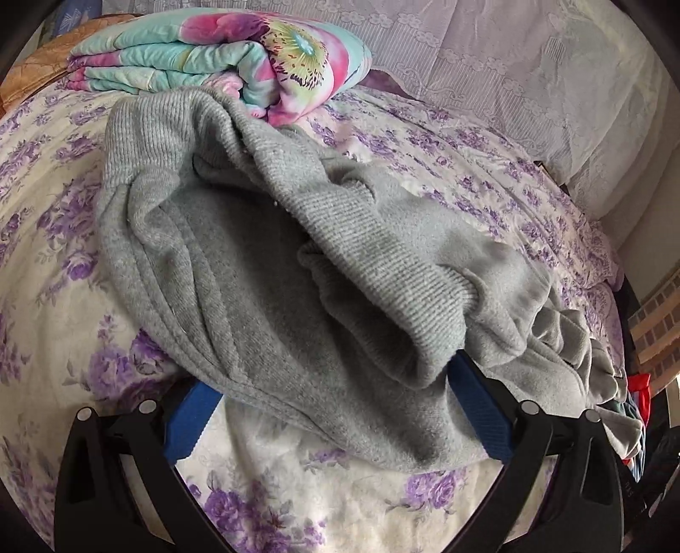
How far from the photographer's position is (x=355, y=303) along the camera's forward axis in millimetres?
98

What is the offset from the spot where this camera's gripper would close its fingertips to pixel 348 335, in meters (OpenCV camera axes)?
(0.005, -0.012, -0.027)

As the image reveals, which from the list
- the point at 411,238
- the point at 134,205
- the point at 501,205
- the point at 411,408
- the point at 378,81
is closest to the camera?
the point at 134,205

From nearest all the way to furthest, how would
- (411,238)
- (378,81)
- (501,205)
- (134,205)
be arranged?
(134,205) → (411,238) → (501,205) → (378,81)

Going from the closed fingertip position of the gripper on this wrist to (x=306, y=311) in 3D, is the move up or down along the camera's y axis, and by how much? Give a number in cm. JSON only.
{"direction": "up", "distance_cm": 2.2}

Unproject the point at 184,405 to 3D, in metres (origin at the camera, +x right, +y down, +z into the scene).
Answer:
(-0.049, 0.041, 0.067)

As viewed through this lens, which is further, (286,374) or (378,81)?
(378,81)

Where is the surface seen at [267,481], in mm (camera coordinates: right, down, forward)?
(-29, 83, 81)

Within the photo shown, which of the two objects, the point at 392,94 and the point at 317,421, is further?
the point at 392,94

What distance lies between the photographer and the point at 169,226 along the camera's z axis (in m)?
0.085

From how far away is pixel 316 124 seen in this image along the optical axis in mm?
257

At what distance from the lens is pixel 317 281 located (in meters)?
0.102

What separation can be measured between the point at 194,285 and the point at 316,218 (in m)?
0.049

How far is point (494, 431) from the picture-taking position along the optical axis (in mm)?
64

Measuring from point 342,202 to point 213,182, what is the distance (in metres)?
0.068

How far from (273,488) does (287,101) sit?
26.6cm

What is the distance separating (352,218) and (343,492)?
11.7 centimetres

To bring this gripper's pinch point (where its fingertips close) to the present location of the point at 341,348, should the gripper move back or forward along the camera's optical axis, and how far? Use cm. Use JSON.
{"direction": "back", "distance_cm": 2.9}

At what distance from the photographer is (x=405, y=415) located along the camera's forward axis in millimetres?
95

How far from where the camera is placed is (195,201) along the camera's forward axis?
10.3 centimetres

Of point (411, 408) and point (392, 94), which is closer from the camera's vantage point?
point (411, 408)

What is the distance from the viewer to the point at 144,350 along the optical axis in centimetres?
7.7

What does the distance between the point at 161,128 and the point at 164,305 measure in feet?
0.228

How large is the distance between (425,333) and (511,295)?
0.161 meters

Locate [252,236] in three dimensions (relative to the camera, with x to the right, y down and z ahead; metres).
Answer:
(-0.038, -0.019, 0.113)

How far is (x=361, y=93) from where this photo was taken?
420 mm

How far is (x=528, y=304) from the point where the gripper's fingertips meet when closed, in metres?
0.184
